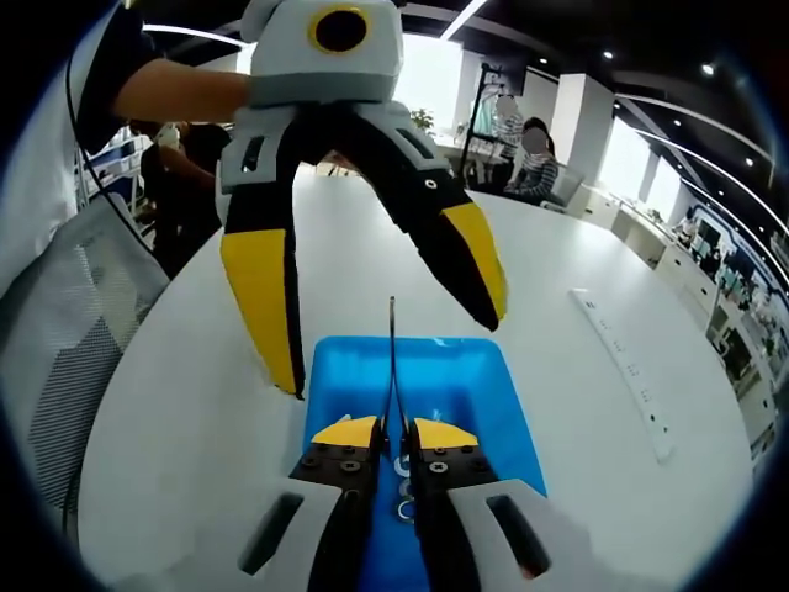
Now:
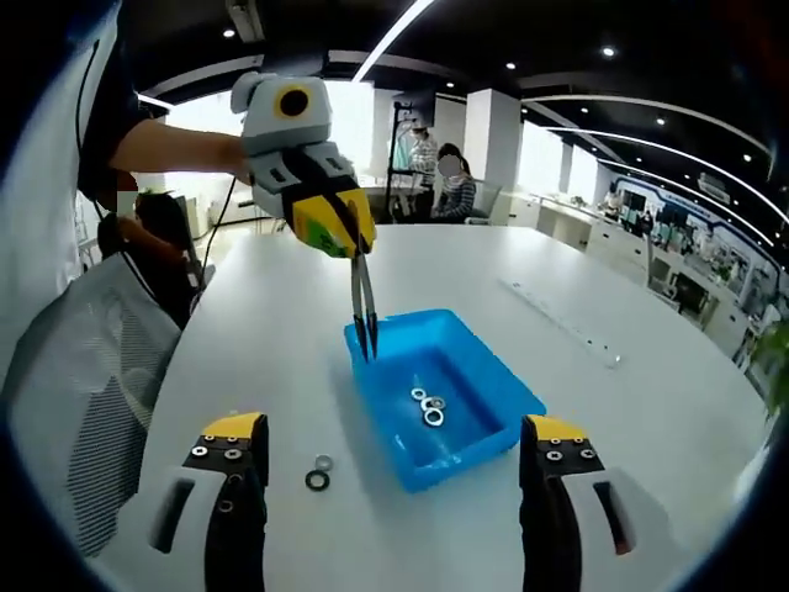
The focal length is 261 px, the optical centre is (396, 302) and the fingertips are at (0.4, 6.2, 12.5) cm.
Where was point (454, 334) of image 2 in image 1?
[489, 380]
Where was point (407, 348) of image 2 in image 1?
[432, 383]
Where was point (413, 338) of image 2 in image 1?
[442, 373]
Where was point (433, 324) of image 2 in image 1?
[469, 361]
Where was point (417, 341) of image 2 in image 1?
[445, 377]
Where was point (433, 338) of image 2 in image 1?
[464, 378]
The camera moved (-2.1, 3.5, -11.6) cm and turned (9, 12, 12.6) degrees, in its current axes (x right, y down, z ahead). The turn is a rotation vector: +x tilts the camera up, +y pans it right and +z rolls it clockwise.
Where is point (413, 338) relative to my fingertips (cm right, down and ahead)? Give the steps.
In image 1: (442, 373)
Lens distortion: small
With the camera's turn undone = (442, 373) rotated by (-9, -12, -12.6) degrees = (408, 411)
Disparity in y = 411 - 338 = 73 px
Pixels from centre = 411 - 302 = 109 px
Depth = (focal length · move down - pixels from centre · move ahead) / disparity = (261 · 3.5 - 109 · (-11.6)) / 73 = (913.5 - (-1264.4)) / 73 = 2177.9 / 73 = 29.8 cm
Right of the camera = (x - centre x) · depth / focal length = (413 - 396) · 29.8 / 261 = 1.9 cm
Down from the camera = (y - centre y) · depth / focal length = (338 - 302) · 29.8 / 261 = 4.1 cm
Offset = (right, down, depth) - fingertips = (1.9, 4.1, 29.8) - (0.4, 6.2, 12.5) = (1.5, -2.1, 17.3) cm
Between the fingers? no
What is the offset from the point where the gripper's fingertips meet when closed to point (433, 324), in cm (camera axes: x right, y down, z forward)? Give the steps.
In image 1: (469, 361)
Lens distortion: small
With the camera's turn undone = (469, 361) rotated by (-9, -12, -12.6) degrees = (430, 391)
Disparity in y = 391 - 324 = 67 px
Pixels from centre = 391 - 302 = 89 px
Depth = (focal length · move down - pixels from centre · move ahead) / disparity = (261 · 3.5 - 89 · (-11.6)) / 67 = (913.5 - (-1032.4)) / 67 = 1945.9 / 67 = 29.0 cm
Right of the camera = (x - centre x) · depth / focal length = (433 - 396) · 29.0 / 261 = 4.1 cm
Down from the camera = (y - centre y) · depth / focal length = (324 - 302) · 29.0 / 261 = 2.4 cm
Offset = (right, down, depth) - fingertips = (4.1, 2.4, 29.0) - (0.4, 6.2, 12.5) = (3.7, -3.8, 16.5) cm
Between the fingers? no
